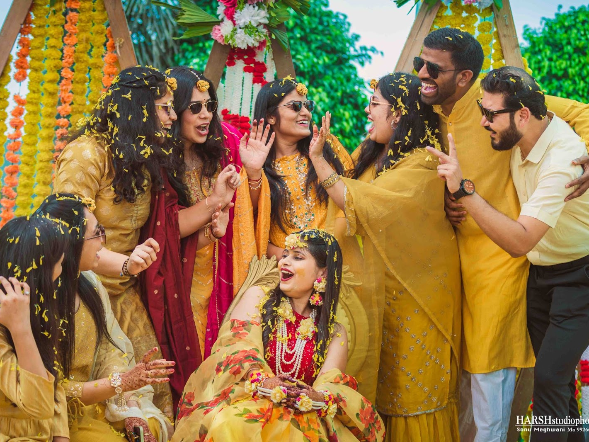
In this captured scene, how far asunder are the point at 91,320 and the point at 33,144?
1921 millimetres

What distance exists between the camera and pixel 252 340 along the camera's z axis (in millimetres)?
3119

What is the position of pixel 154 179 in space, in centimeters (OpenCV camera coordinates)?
(-76, -22, 357)

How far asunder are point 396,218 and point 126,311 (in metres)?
1.52

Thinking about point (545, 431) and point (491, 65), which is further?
point (491, 65)

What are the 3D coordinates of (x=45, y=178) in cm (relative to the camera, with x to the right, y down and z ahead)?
(-167, -28, 440)

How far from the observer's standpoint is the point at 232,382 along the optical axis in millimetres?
2989

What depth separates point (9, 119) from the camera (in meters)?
4.39

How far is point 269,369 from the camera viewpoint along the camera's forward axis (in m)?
2.98

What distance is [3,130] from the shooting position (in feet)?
14.3

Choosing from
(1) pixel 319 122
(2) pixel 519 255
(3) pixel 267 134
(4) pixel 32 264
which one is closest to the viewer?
(4) pixel 32 264

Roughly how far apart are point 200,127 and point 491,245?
177 cm

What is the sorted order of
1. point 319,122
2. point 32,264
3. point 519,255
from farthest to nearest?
point 319,122
point 519,255
point 32,264

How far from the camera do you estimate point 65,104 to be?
175 inches

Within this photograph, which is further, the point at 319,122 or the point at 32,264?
the point at 319,122

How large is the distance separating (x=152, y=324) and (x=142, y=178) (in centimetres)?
80

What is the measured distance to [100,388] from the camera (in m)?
2.75

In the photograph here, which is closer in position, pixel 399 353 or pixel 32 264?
pixel 32 264

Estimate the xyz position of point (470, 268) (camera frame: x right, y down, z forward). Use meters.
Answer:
(0.94, 0.25, 3.48)

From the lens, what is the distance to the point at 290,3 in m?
4.54

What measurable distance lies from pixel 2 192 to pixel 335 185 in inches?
93.8

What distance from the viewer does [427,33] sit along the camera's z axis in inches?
173

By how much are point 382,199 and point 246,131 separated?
154 centimetres
